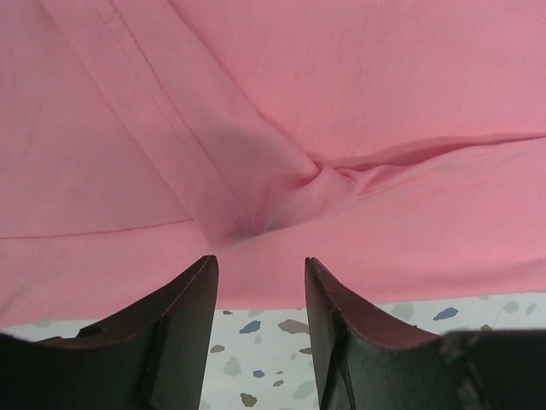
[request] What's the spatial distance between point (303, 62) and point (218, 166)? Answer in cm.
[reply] The distance is about 6.5 centimeters.
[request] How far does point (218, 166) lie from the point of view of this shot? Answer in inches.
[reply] The camera is 6.7 inches from point (218, 166).
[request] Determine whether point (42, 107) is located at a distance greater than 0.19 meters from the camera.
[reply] no
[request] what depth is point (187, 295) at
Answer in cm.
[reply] Somewhere near 9.7 centimeters.
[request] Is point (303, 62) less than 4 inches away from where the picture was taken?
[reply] no
